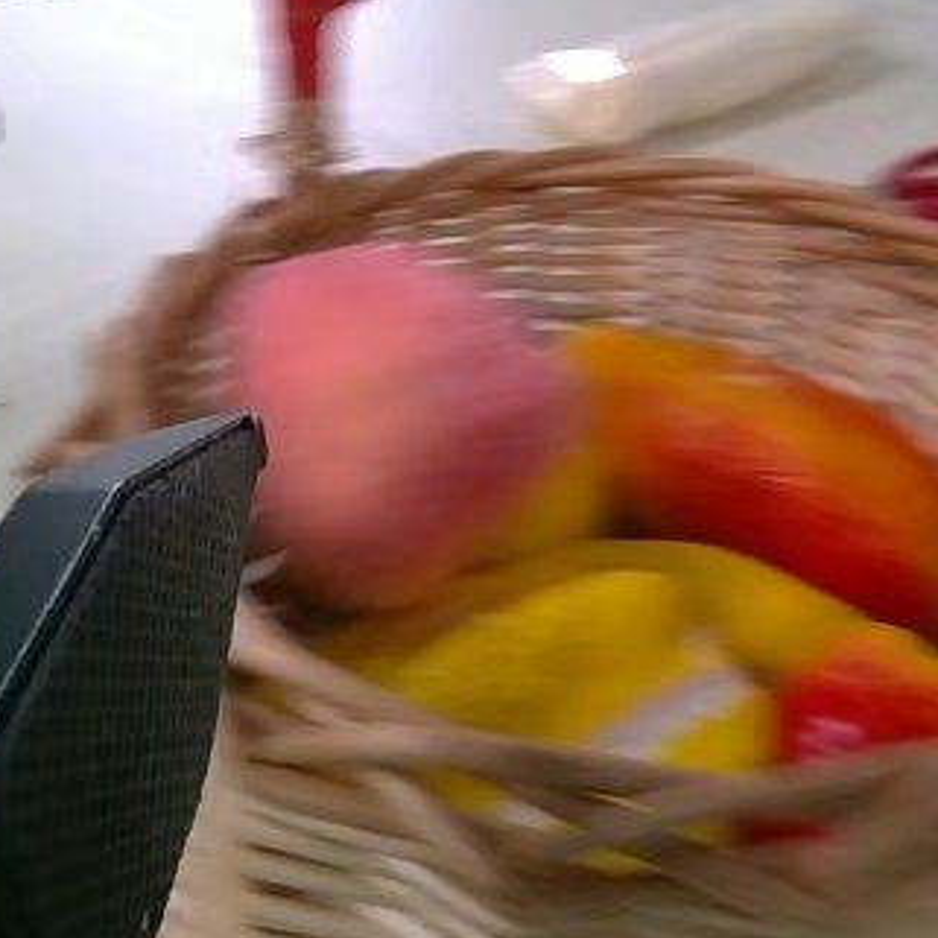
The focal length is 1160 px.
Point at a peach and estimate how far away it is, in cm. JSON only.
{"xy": [387, 419], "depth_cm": 20.6}
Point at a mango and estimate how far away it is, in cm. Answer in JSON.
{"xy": [758, 454], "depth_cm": 26.5}
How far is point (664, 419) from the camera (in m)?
0.273
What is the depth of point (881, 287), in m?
0.277
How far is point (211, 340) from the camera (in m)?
0.229
